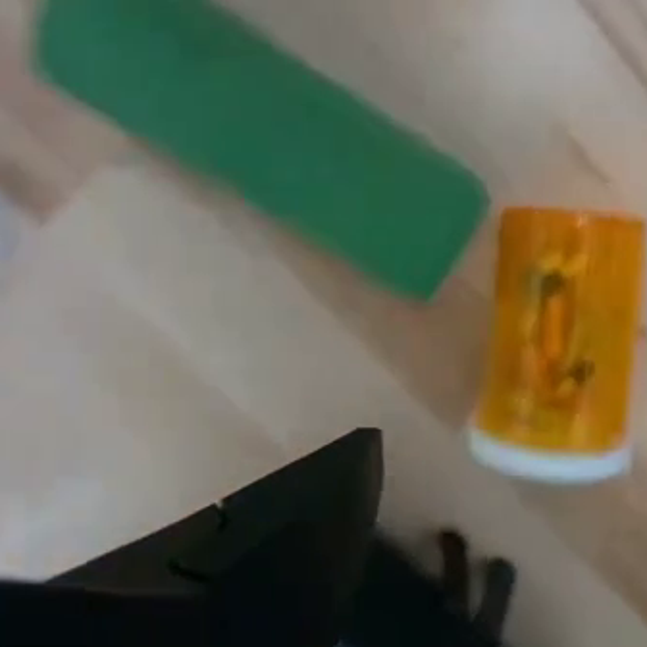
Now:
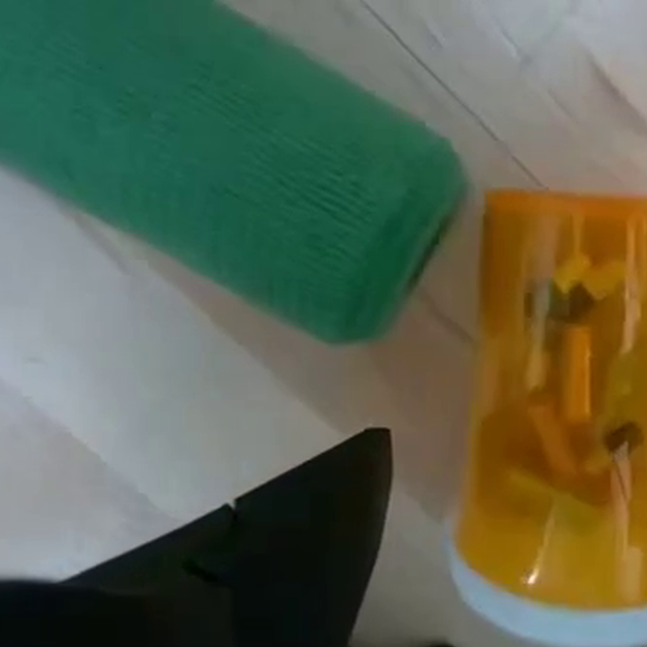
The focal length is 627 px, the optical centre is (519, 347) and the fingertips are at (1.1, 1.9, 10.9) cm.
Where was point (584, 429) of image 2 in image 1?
[558, 364]
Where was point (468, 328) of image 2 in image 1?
[487, 297]
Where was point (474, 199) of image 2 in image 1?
[493, 213]
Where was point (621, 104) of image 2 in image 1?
[584, 158]
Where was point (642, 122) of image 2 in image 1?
[597, 169]
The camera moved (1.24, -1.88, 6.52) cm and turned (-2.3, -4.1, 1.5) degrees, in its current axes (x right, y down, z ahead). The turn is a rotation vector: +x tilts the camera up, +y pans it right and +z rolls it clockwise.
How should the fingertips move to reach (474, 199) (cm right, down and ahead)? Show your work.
Match in image 1: (493, 213)
Lens distortion: small
With the camera's turn undone = (493, 213) rotated by (2.3, 4.1, -1.5) degrees = (534, 187)
Disparity in x = 534 − 474 = 60 px
Pixels from centre = 534 − 519 = 15 px
Depth = (focal length × move right − pixels from centre × move ahead) ÷ disparity = (627 × 1.24 − 15 × 6.52) ÷ 60 = (777.48 − 97.8) ÷ 60 = 679.68 ÷ 60 = 11.3 cm
Right of the camera = (x − centre x) × depth ÷ focal length = (474 − 519) × 11.3 ÷ 627 = -0.8 cm
Down from the camera = (y − centre y) × depth ÷ focal length = (199 − 347) × 11.3 ÷ 627 = -2.7 cm
Offset = (right, down, depth) − fingertips = (-0.8, -2.7, 11.3) − (1.1, 1.9, 10.9) = (-1.9, -4.6, 0.4) cm
If I closed now, would that point be between the fingertips? no
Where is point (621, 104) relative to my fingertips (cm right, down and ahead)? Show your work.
Match in image 1: (584, 158)
Lens distortion: small
With the camera's turn undone = (584, 158) rotated by (2.3, 4.1, -1.5) degrees = (625, 126)
Disparity in y = 126 − 104 = 22 px
Pixels from centre = 126 − 347 = -221 px
Depth = (focal length × move down − pixels from centre × move ahead) ÷ disparity = (627 × (-1.88) − (-221) × 6.52) ÷ 22 = (-1178.76 − (-1440.92)) ÷ 22 = 262.16 ÷ 22 = 11.9 cm
Right of the camera = (x − centre x) × depth ÷ focal length = (621 − 519) × 11.9 ÷ 627 = 1.9 cm
Down from the camera = (y − centre y) × depth ÷ focal length = (104 − 347) × 11.9 ÷ 627 = -4.6 cm
Offset = (right, down, depth) − fingertips = (1.9, -4.6, 11.9) − (1.1, 1.9, 10.9) = (0.8, -6.5, 1.0) cm
If I closed now, would that point be between the fingertips? no
